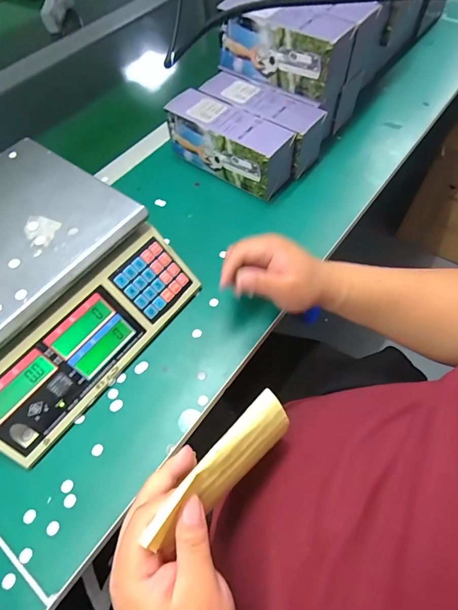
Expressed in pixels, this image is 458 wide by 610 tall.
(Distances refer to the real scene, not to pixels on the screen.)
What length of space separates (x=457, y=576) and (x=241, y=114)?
1.766 feet

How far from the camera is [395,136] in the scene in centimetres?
59.0

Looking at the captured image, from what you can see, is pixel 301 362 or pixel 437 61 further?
pixel 437 61

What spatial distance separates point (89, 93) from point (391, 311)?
105.2 centimetres

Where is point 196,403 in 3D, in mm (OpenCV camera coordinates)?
(-35, 107, 387)

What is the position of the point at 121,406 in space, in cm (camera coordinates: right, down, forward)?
(-11.9, 11.2, 39.0)

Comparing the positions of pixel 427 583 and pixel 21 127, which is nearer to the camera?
pixel 427 583

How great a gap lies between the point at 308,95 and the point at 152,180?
26.6 centimetres

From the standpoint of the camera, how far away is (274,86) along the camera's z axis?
0.543 meters

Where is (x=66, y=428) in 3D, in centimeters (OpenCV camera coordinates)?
(-17.2, 13.1, 37.6)

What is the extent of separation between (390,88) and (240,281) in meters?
0.790

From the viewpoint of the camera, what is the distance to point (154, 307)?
0.424 metres

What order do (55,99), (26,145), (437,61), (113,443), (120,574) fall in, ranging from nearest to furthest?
(120,574) < (113,443) < (26,145) < (437,61) < (55,99)

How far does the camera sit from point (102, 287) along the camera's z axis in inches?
15.47

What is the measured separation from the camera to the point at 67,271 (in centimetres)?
36.6

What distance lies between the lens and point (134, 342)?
411 millimetres

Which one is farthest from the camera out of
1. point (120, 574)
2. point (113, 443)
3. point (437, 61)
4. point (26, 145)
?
point (437, 61)

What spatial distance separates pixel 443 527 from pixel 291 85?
1.824 feet

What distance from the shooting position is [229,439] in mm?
268

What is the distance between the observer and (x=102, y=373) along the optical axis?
393 millimetres

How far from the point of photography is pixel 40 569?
1.046 feet

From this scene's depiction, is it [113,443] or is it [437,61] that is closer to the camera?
[113,443]

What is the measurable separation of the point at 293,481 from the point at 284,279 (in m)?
0.187
